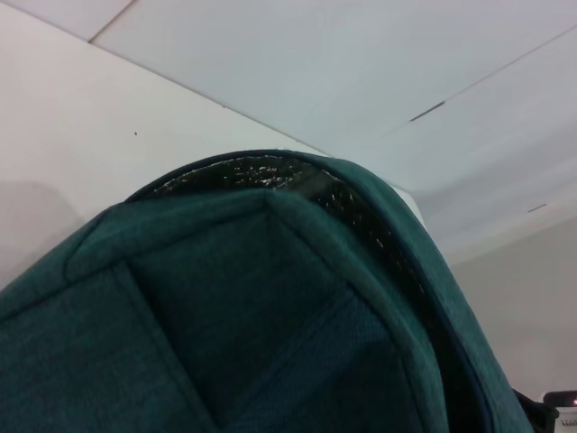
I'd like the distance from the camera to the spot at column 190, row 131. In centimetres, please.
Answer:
46.3 cm.
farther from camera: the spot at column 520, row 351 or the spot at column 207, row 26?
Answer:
The spot at column 520, row 351.
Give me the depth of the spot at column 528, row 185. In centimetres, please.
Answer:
105.0 cm.
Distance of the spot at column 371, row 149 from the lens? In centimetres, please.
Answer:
69.6 cm.
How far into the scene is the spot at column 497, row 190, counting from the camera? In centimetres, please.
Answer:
102.3 cm.
